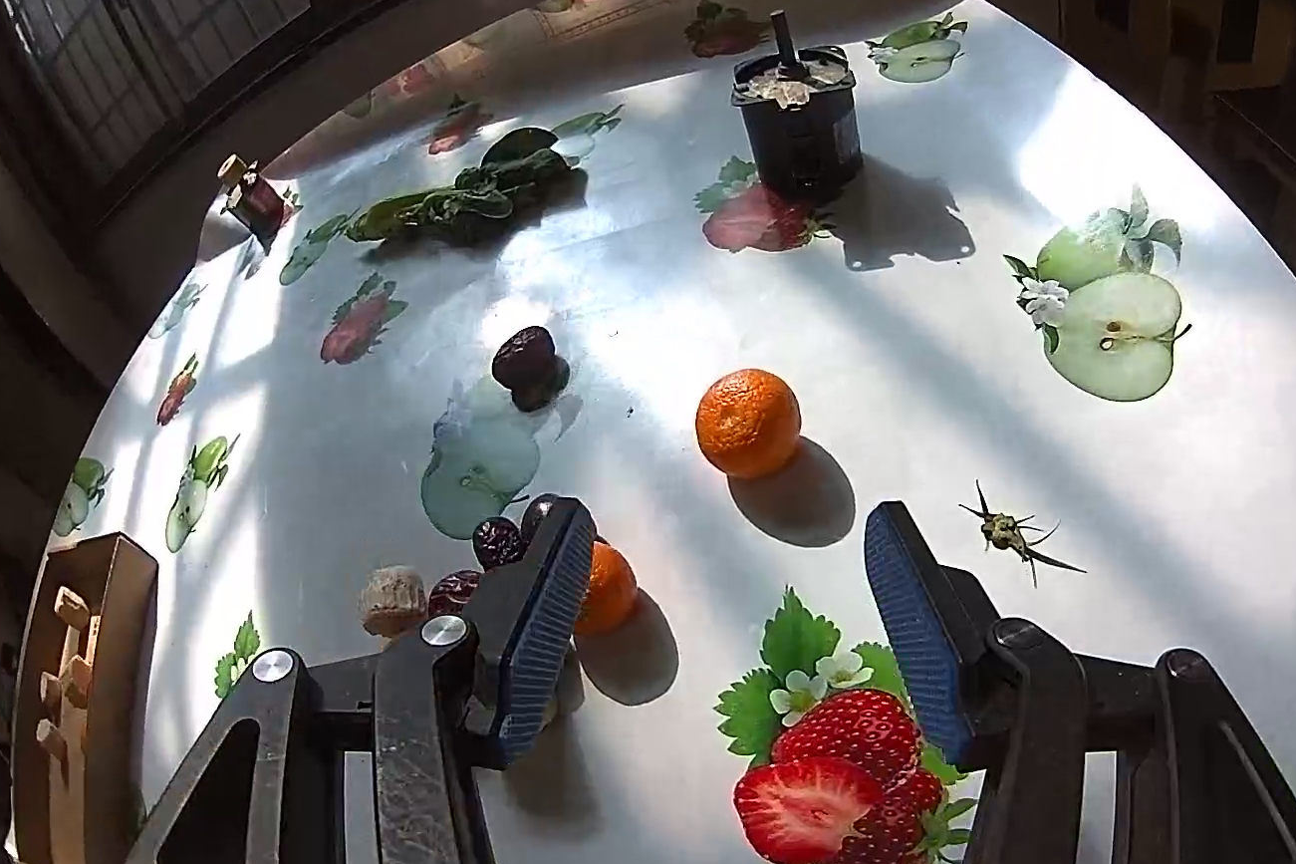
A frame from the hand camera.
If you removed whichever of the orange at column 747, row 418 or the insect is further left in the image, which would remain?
The insect.
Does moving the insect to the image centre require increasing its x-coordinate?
No.
